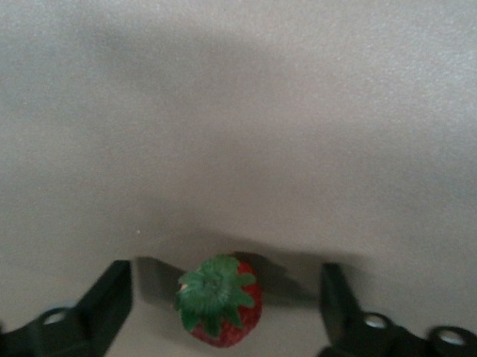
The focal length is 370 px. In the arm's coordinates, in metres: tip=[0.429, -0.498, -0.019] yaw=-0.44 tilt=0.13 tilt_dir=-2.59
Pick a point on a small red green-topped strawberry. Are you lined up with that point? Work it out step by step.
Small red green-topped strawberry: at (218, 300)
Spot straight below the gripper: (226, 287)
Offset right in the image ≈ 0.002 m
Offset up in the image ≈ 0.016 m (measured in the arm's xy plane; from this camera angle, the point appears below the landing spot)
Image right, in the arm's axes = (cos(yaw), sin(yaw)) = (cos(-0.44), sin(-0.44)) = (0.905, -0.426)
Image up, in the arm's axes = (-sin(yaw), cos(yaw)) = (0.426, 0.905)
Move = offset right × image right + offset up × image up = 0.002 × (0.905, -0.426) + 0.016 × (0.426, 0.905) = (0.009, 0.014) m
Goal = tip + move = (0.429, -0.498) + (0.009, 0.014) = (0.438, -0.484) m
Length of the move = √(0.009² + 0.014²) = 0.017 m
Lined up (within 0.02 m)? 0.017 < 0.02, so yes
